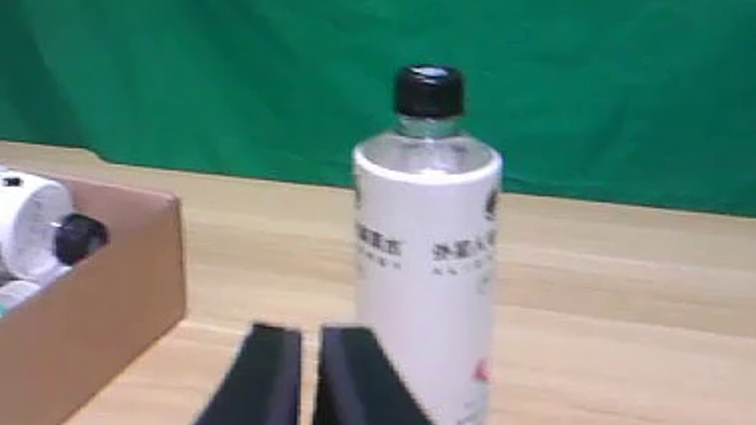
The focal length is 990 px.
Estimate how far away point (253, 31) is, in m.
1.03
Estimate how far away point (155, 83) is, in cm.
108.7
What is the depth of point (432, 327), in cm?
43.9
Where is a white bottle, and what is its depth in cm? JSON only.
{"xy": [426, 279], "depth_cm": 42.9}
